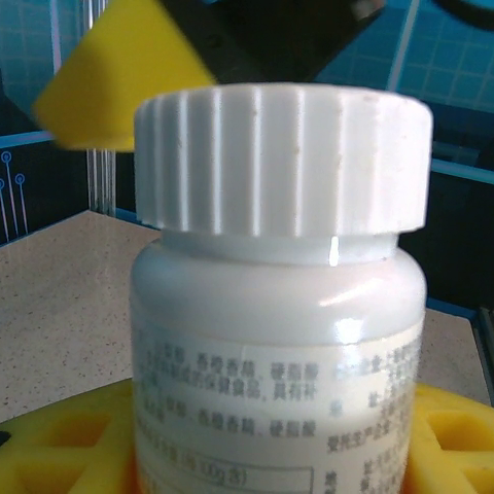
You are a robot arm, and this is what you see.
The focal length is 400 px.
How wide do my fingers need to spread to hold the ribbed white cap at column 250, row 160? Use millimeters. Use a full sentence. The real width of the ribbed white cap at column 250, row 160 is roughly 18 millimetres.
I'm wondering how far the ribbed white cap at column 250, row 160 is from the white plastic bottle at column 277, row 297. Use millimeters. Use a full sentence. The estimated distance from the ribbed white cap at column 250, row 160 to the white plastic bottle at column 277, row 297 is 17 millimetres.
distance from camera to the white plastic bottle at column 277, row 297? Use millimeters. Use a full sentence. The distance between the lens and the white plastic bottle at column 277, row 297 is 50 millimetres.
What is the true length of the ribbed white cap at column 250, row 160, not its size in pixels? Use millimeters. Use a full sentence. End to end, the ribbed white cap at column 250, row 160 spans about 44 millimetres.
